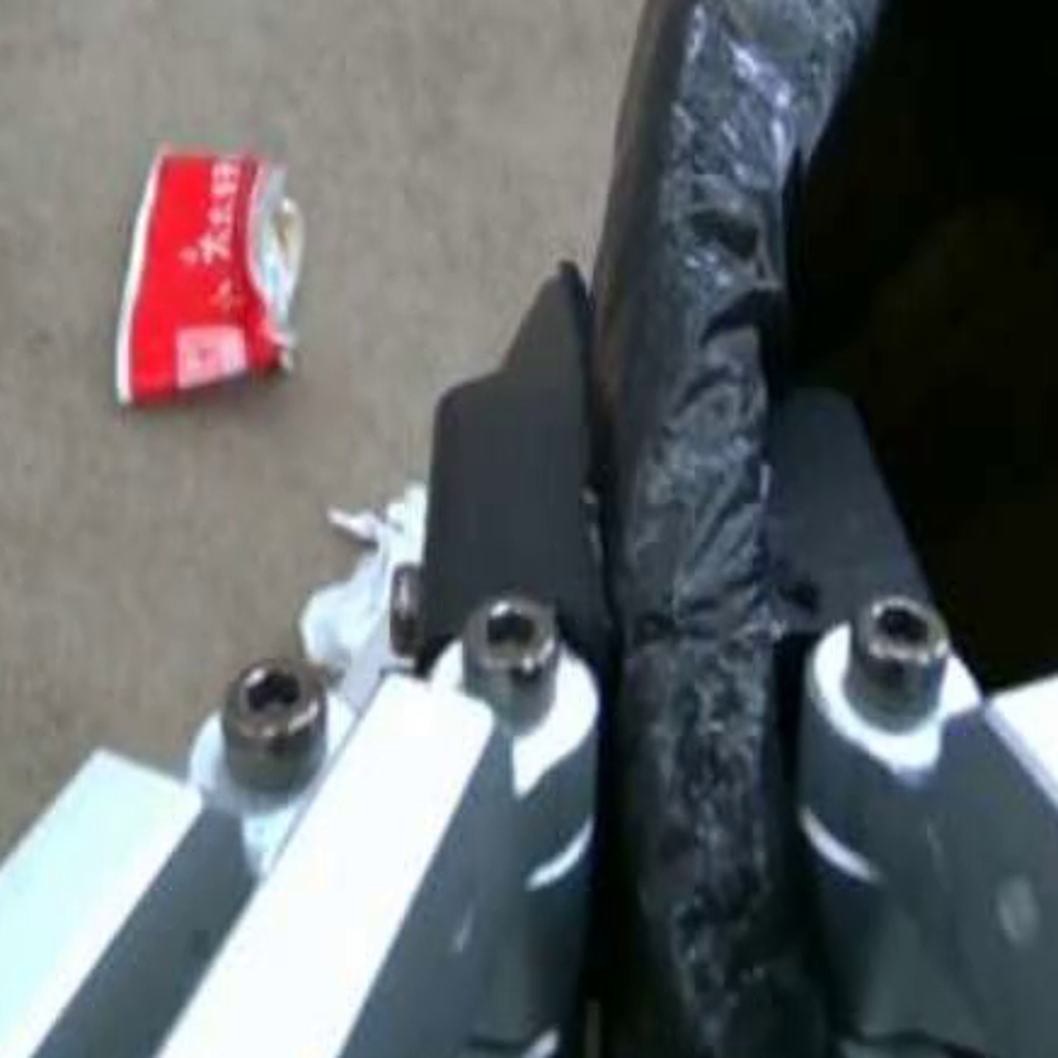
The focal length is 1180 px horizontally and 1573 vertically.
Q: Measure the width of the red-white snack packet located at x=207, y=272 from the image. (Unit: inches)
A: 3.7 in
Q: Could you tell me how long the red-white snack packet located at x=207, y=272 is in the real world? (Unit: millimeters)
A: 144 mm
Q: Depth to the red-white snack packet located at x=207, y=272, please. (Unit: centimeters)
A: 68.2 cm
